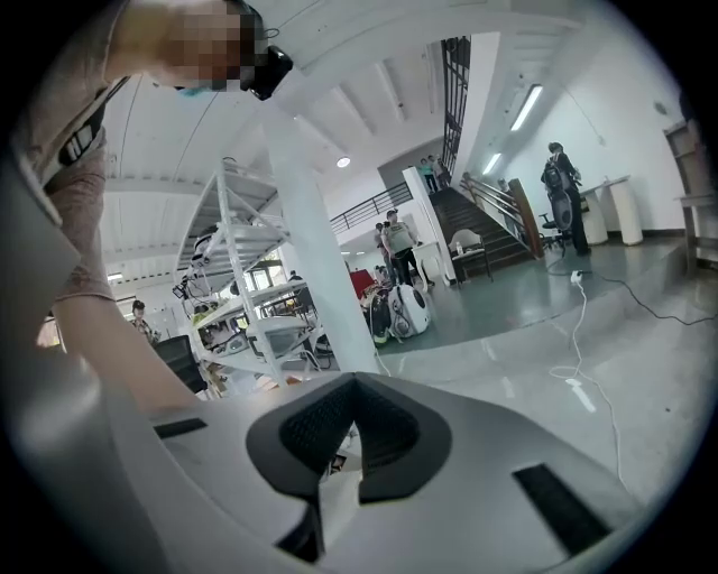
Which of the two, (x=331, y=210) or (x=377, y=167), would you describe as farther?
(x=331, y=210)

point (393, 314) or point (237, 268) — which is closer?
point (237, 268)

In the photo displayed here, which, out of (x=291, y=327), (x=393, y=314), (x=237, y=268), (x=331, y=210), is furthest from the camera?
(x=331, y=210)

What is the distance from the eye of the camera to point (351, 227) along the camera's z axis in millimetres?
6201

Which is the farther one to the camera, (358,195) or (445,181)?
(358,195)

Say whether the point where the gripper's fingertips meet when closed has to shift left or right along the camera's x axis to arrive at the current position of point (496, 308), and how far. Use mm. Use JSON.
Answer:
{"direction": "right", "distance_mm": 1069}

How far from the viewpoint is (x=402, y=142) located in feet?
15.641

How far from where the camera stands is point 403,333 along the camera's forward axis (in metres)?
1.242

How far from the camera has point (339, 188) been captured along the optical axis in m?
6.153

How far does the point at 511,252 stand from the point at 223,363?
147.73 inches

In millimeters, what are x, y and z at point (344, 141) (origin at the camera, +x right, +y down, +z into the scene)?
(-446, -4924, 4723)

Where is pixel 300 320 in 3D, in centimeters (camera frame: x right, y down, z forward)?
(-39.6, 23.1, 111.2)

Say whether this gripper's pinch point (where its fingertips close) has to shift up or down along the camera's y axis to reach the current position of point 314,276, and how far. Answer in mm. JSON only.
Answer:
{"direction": "up", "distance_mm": 117}

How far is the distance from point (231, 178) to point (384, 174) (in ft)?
19.571

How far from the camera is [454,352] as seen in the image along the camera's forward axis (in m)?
0.927

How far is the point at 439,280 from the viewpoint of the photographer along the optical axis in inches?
116.81

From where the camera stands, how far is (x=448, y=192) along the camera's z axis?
4.207 m

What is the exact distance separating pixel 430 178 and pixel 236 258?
6.138 metres

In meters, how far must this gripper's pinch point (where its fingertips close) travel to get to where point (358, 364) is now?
1.083

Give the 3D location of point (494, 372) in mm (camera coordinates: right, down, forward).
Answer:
(838, 534, 811)

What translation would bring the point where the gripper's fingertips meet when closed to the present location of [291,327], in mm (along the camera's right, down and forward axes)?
(-403, 202, 876)

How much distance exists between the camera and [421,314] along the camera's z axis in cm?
125.0

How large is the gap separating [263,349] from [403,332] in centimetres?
95.2

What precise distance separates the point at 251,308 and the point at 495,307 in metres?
1.629

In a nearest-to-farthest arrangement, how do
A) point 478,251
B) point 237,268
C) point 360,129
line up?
point 237,268 < point 478,251 < point 360,129

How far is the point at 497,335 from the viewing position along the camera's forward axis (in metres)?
0.804

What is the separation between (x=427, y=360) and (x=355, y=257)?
6.686m
